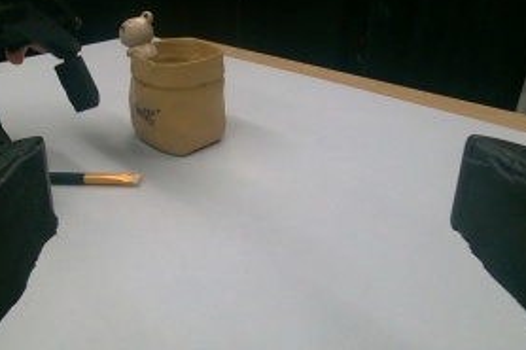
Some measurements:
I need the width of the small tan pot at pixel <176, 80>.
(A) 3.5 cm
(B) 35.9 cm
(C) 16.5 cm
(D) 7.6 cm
D
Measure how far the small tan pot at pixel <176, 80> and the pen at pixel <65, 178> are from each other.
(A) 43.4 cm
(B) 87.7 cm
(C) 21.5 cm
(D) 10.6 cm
D
